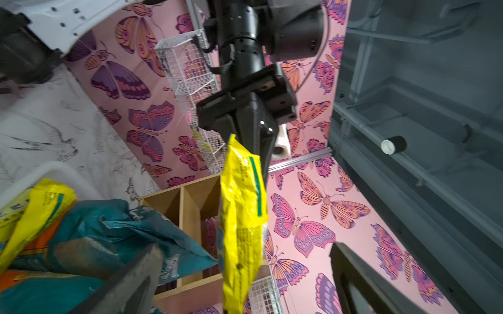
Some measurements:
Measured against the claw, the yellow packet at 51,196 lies left.
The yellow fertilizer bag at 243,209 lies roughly 0.039 meters from the fingertips.
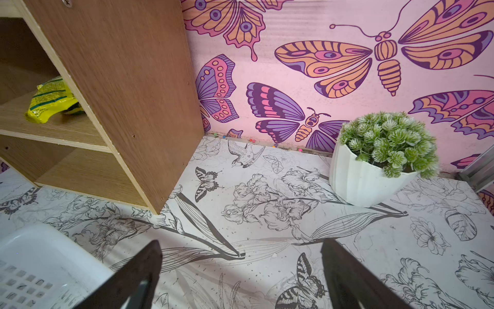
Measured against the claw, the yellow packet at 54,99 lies left.
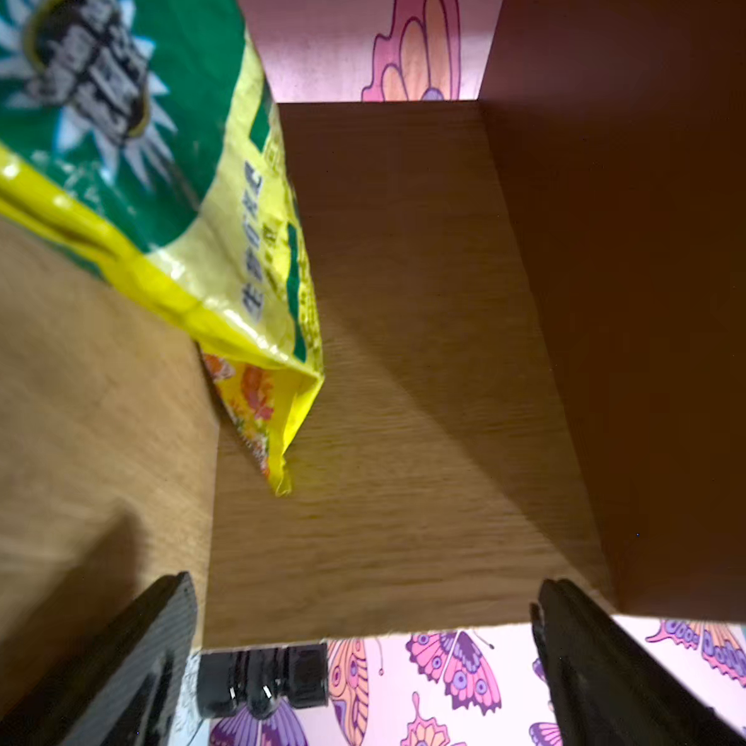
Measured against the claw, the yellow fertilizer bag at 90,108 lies left.
